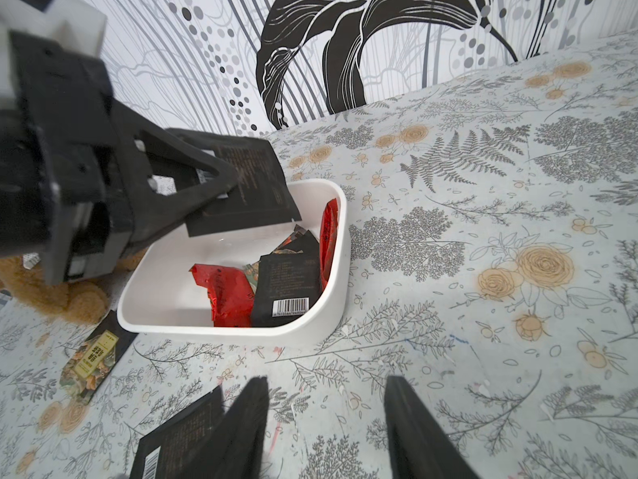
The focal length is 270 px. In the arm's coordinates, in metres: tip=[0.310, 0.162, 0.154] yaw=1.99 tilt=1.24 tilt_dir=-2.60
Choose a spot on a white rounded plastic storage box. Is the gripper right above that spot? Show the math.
White rounded plastic storage box: at (236, 332)
Going straight down, the gripper lands at: (394, 452)
Gap right in the picture: about -0.101 m
Gap up in the picture: about 0.067 m
Picture right, in the arm's axes = (cos(yaw), sin(yaw)) = (cos(1.99), sin(1.99)) = (-0.407, 0.913)
Picture up, in the arm's axes = (-sin(yaw), cos(yaw)) = (-0.913, -0.407)
Move = gap right * picture right + gap up * picture up = -0.101 * (-0.407, 0.913) + 0.067 * (-0.913, -0.407) = (-0.020, -0.119) m
Goal = tip + move = (0.310, 0.162) + (-0.020, -0.119) = (0.290, 0.043) m
Distance to move = sqrt((-0.020)^2 + (-0.119)^2) = 0.121 m
Lined up (within 0.02 m)? 0.121 >= 0.02, so no
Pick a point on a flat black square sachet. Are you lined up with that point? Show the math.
Flat black square sachet: at (262, 182)
Going straight down, the gripper lands at: (394, 452)
Gap right in the picture: about -0.060 m
Gap up in the picture: about 0.152 m
Picture right, in the arm's axes = (cos(yaw), sin(yaw)) = (cos(1.99), sin(1.99)) = (-0.407, 0.913)
Picture up, in the arm's axes = (-sin(yaw), cos(yaw)) = (-0.913, -0.407)
Move = gap right * picture right + gap up * picture up = -0.060 * (-0.407, 0.913) + 0.152 * (-0.913, -0.407) = (-0.114, -0.117) m
Goal = tip + move = (0.310, 0.162) + (-0.114, -0.117) = (0.196, 0.045) m
Distance to move = sqrt((-0.114)^2 + (-0.117)^2) = 0.163 m
Lined up (within 0.02 m)? 0.163 >= 0.02, so no
